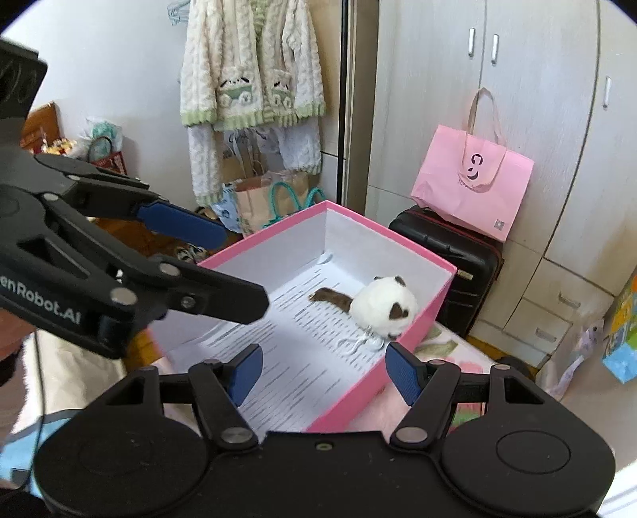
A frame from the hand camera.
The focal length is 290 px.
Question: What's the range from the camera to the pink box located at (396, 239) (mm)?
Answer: 352 millimeters

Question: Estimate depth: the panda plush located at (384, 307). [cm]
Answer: 32.3 centimeters

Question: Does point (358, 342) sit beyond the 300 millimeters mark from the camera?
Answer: yes

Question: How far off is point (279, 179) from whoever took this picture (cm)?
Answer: 120.6 centimeters

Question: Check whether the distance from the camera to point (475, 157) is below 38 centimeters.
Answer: no

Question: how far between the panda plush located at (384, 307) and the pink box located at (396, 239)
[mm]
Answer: 88 millimeters

